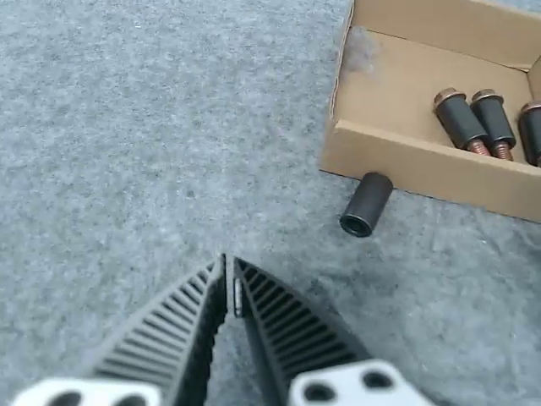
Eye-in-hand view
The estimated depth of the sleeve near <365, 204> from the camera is 195 millimetres.
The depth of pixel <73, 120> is 217 millimetres.
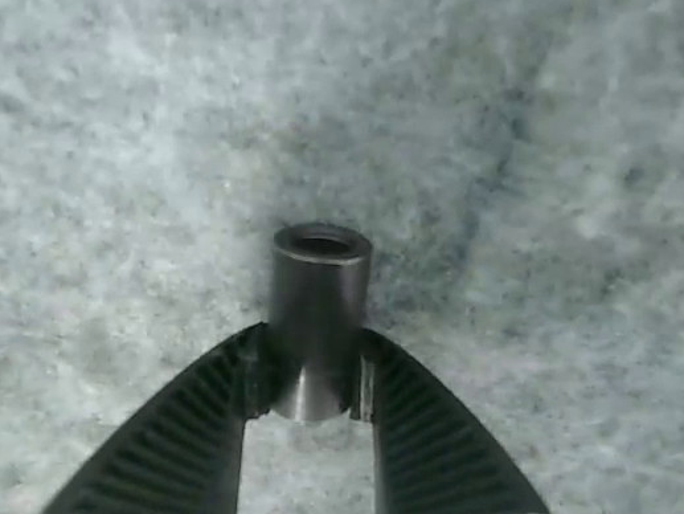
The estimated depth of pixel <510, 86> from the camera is 107 millimetres.
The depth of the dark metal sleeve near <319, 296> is 105 millimetres.
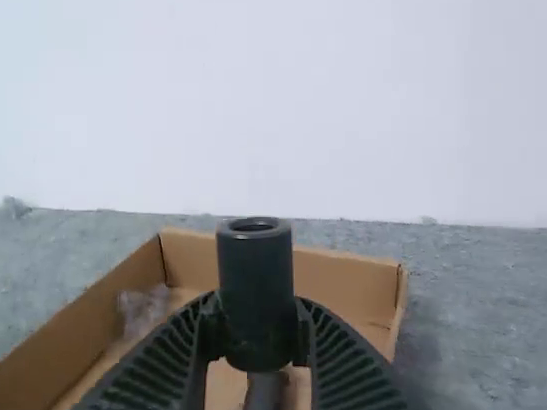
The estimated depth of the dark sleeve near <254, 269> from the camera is 104 millimetres.
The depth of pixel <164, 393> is 86 millimetres.
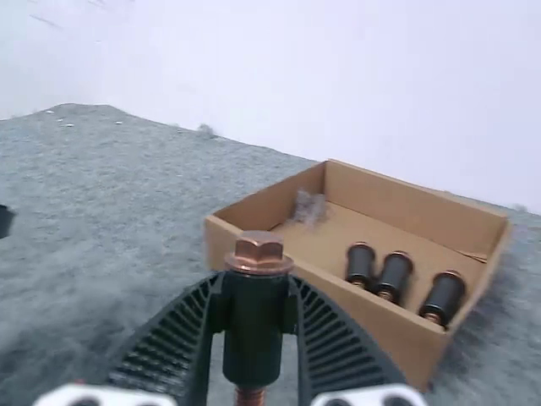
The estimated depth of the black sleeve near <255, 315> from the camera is 112 millimetres.
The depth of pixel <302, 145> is 485 millimetres.
